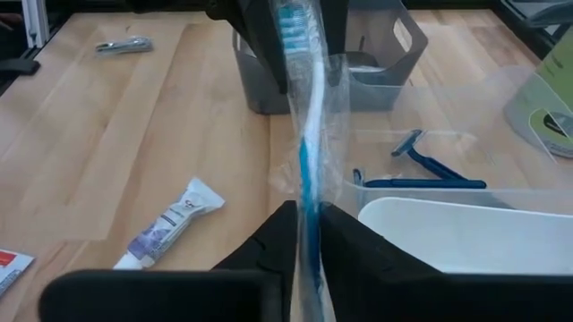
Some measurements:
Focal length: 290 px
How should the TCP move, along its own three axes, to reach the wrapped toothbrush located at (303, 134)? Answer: 4 millimeters to the left, 27 millimeters up and 10 millimeters forward
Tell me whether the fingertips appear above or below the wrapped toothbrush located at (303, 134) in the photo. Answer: below
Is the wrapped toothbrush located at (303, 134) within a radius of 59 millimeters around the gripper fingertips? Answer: yes
